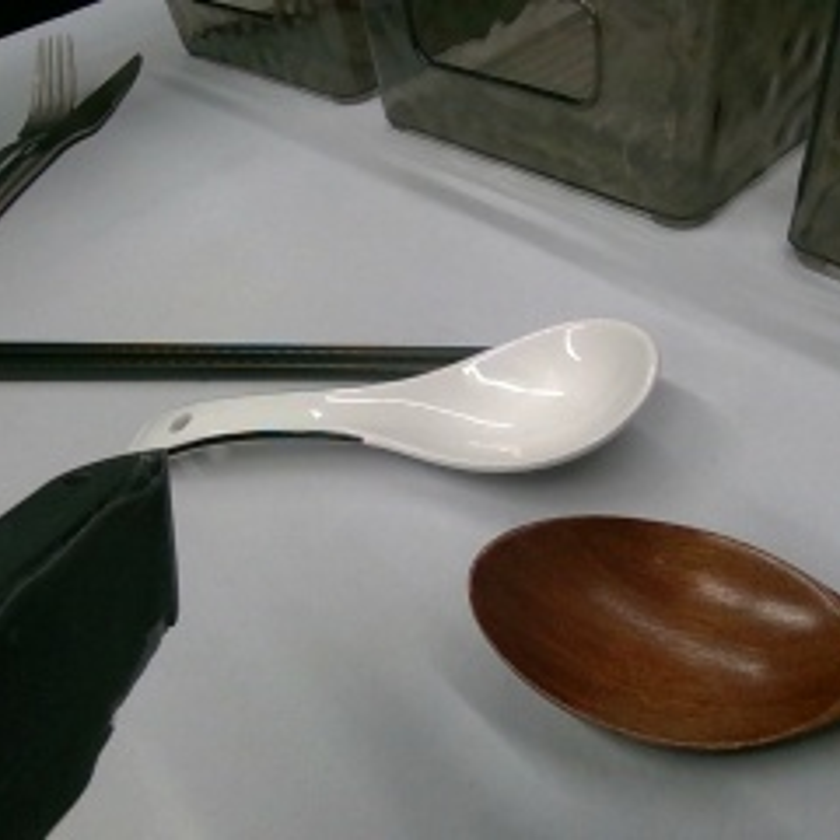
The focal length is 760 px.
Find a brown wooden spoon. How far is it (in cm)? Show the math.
Position in the image: (670, 631)
Edges: (687, 745), (728, 539)
Size in pixels = sqrt((728 - 687)^2 + (745 - 539)^2) = 210 px
True size: about 3.7 cm
Depth = focal length * true size / size in pixels = 760 * 3.7 / 210 = 13.4 cm
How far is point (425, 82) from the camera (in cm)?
27.4
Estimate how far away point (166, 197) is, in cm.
29.9
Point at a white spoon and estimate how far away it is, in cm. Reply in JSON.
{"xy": [509, 411], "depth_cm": 17.3}
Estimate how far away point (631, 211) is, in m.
0.238
